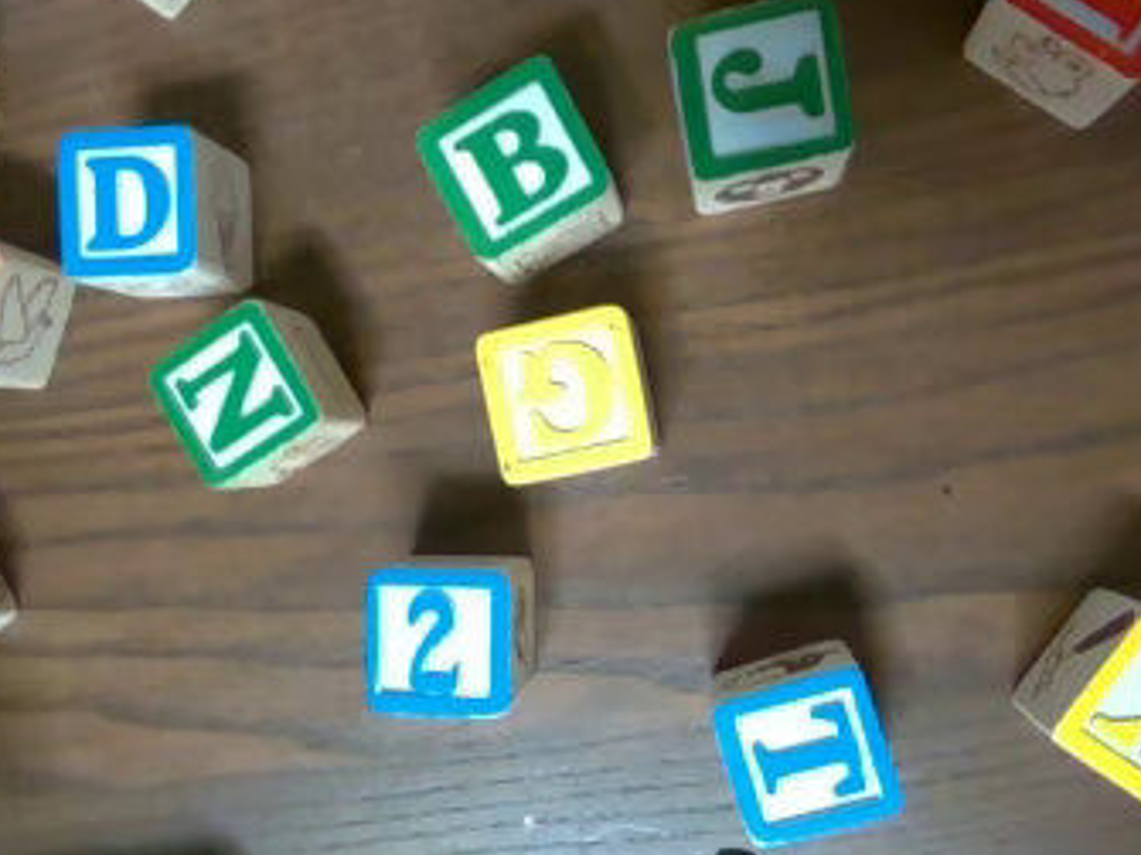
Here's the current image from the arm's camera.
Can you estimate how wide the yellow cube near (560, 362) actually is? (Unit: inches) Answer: 1.2 inches
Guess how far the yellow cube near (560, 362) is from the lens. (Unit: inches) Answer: 8.4 inches
